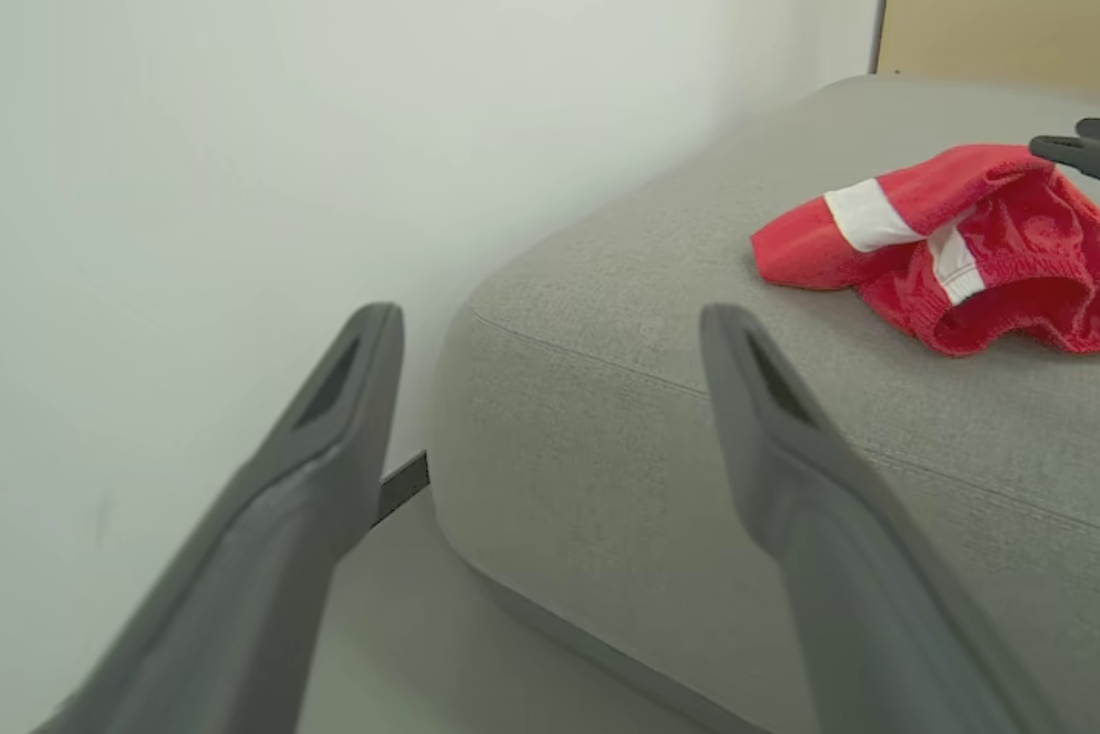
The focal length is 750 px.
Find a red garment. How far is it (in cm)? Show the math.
Location: (968, 242)
Endpoints: (966, 147), (970, 353)
Size in the image = sqrt((970 - 966)^2 + (353 - 147)^2) = 206 px
True size ≈ 12.5 cm
Distance from the camera = focal length * true size / size in the image = 750 * 12.5 / 206 = 45.5 cm
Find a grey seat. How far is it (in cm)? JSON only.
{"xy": [1097, 473], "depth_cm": 38.6}
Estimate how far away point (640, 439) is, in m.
0.498
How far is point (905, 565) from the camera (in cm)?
6.8
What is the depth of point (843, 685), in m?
0.071
